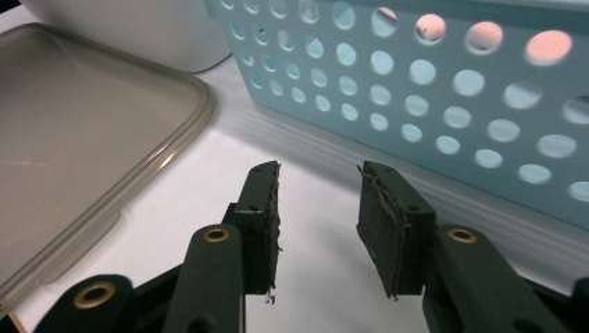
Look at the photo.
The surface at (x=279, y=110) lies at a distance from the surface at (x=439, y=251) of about 13.2 centimeters.
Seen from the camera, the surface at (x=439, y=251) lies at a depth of 6.6 centimeters.
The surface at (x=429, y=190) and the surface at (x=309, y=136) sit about 6.8 centimeters from each other.
